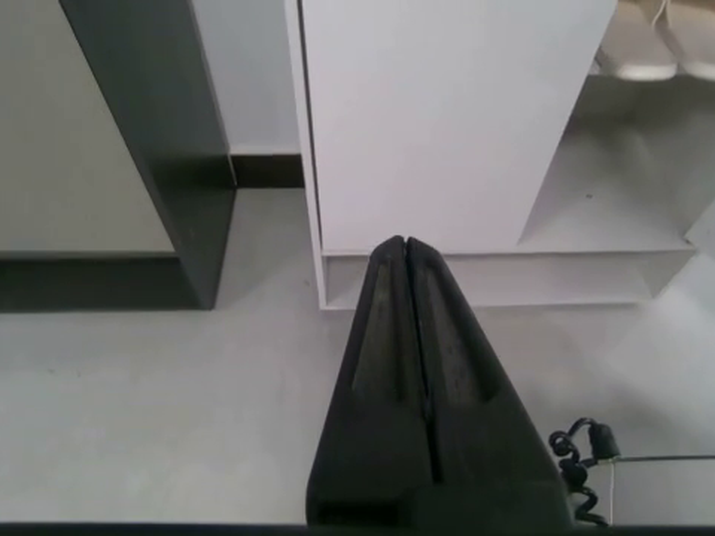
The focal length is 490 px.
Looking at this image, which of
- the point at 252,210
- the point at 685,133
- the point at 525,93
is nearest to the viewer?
the point at 525,93

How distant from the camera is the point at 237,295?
657 mm

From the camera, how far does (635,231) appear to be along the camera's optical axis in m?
0.549

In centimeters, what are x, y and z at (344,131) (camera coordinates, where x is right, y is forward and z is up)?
(-1.0, 41.1, 11.5)

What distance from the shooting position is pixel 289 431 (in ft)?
1.799

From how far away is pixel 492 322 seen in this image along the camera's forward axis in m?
0.633

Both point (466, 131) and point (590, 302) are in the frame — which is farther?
point (590, 302)

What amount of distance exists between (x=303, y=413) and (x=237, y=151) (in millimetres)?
393

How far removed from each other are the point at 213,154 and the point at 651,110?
22.54 inches

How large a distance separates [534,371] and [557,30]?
15.53 inches

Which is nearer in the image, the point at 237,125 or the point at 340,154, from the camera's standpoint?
the point at 340,154

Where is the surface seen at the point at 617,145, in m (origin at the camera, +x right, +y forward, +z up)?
(0.344, 0.632, 0.162)

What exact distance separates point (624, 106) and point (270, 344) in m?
0.573

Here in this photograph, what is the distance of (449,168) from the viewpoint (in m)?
0.444

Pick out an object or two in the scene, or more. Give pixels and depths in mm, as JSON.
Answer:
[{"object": "pale floor", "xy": [115, 402], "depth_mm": 566}]

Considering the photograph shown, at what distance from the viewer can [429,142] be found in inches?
16.50

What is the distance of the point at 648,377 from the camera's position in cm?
58.5

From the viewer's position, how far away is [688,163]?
21.12 inches
